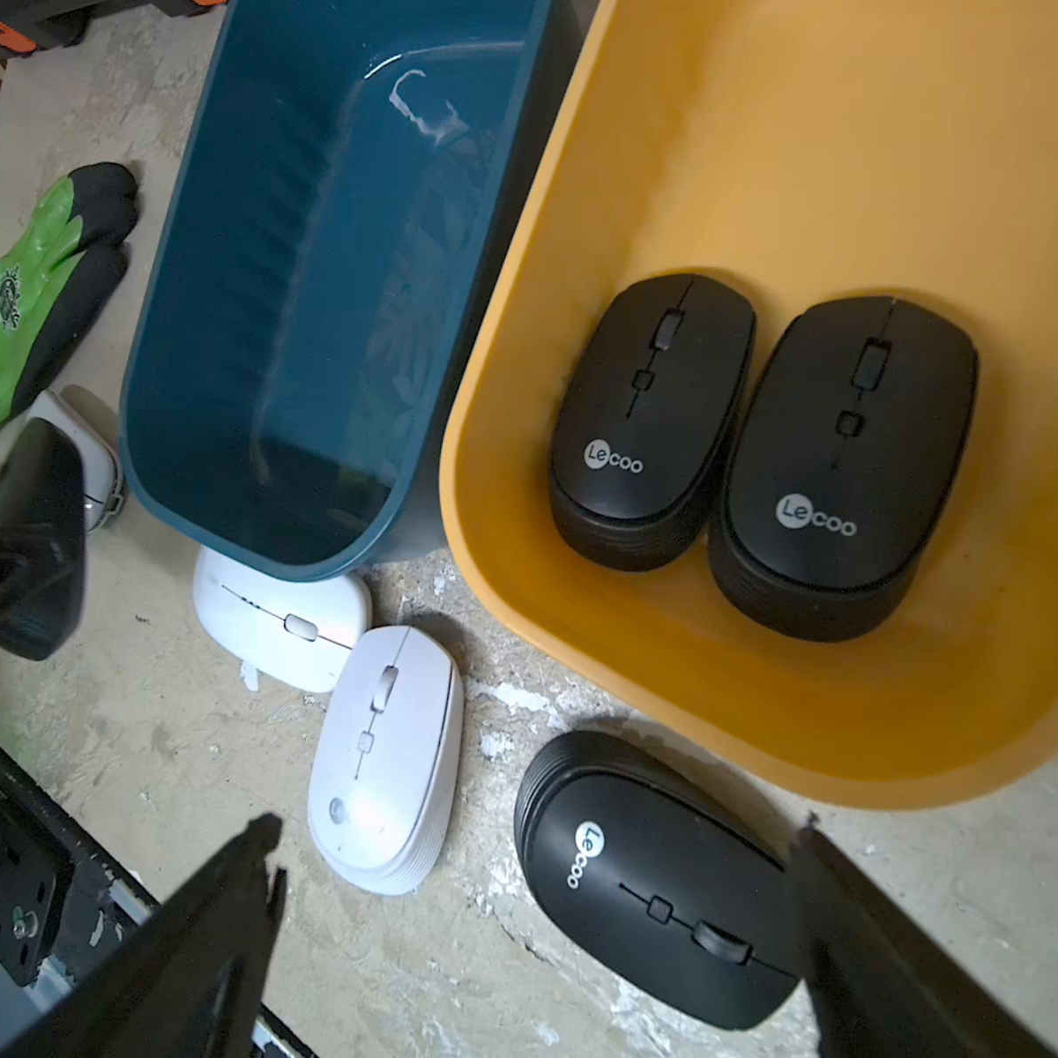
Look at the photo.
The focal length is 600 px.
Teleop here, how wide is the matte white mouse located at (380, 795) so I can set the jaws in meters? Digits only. 0.057
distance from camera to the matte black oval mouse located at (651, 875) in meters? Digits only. 0.184
